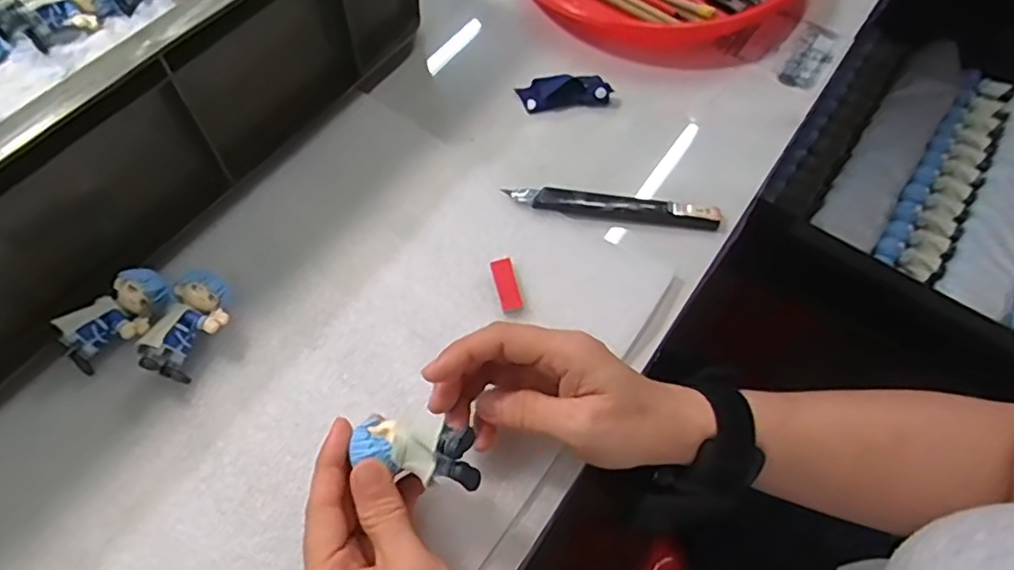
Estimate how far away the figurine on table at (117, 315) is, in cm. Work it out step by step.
Edge pixels: (64, 353), (163, 276)
Actual size ~ 7.1 cm
Size in pixels = sqrt((163 - 64)**2 + (353 - 276)**2) = 125 px
Focal length ~ 630 px
Depth = focal length * actual size / size in pixels = 630 * 7.1 / 125 = 35.8 cm
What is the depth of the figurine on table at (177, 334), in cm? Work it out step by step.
Edge pixels: (215, 275), (154, 371)
Actual size ~ 6.5 cm
Size in pixels = sqrt((215 - 154)**2 + (371 - 275)**2) = 114 px
Depth = focal length * actual size / size in pixels = 630 * 6.5 / 114 = 35.9 cm
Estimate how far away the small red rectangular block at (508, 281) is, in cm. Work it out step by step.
Edge pixels: (499, 258), (515, 312)
Actual size ~ 3.4 cm
Size in pixels = sqrt((515 - 499)**2 + (312 - 258)**2) = 56 px
Depth = focal length * actual size / size in pixels = 630 * 3.4 / 56 = 38.2 cm
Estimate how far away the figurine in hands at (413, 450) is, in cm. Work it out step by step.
Edge pixels: (347, 453), (480, 473)
Actual size ~ 6.0 cm
Size in pixels = sqrt((480 - 347)**2 + (473 - 453)**2) = 134 px
Depth = focal length * actual size / size in pixels = 630 * 6.0 / 134 = 28.2 cm
